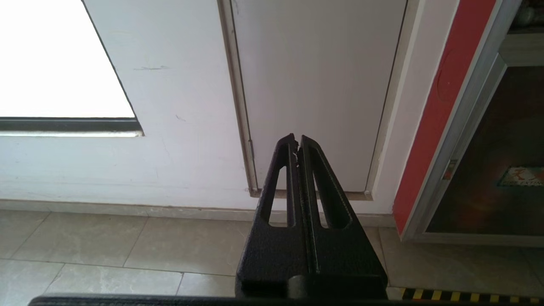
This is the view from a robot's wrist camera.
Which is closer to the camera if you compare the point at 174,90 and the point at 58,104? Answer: the point at 174,90
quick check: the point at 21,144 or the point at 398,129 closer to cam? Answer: the point at 398,129
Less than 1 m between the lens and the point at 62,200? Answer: no
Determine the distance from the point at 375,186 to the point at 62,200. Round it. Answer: 1.7 m
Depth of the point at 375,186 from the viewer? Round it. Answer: 1.2 m
